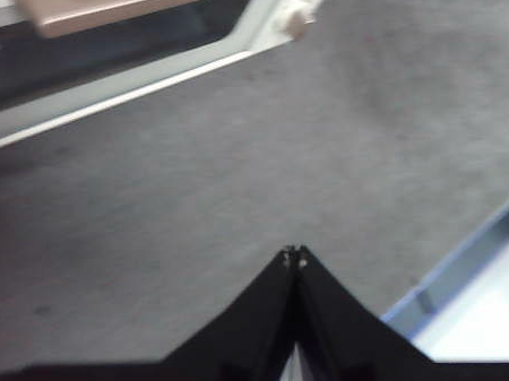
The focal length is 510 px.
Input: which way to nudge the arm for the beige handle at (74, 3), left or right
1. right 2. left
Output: 2
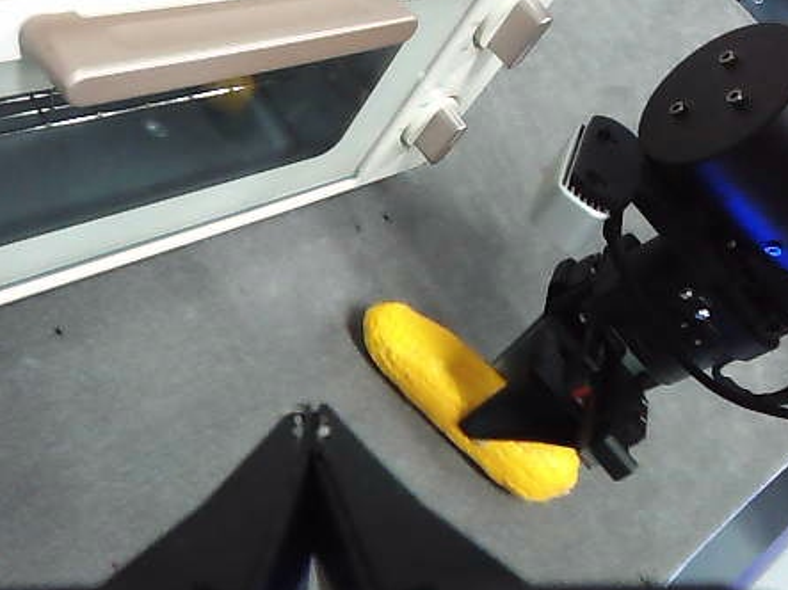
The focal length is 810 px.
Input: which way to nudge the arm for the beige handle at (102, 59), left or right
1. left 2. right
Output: 1
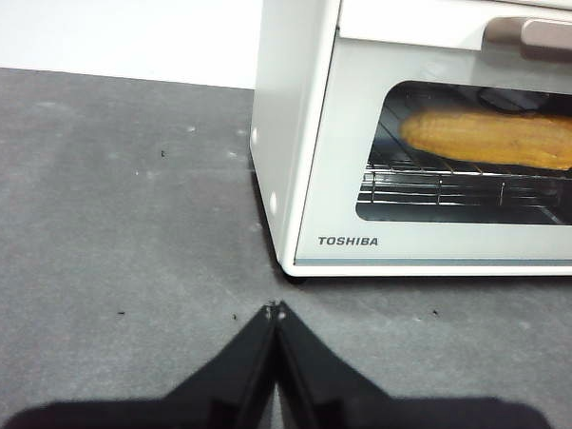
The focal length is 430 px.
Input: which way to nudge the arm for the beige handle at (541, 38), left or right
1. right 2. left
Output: 1
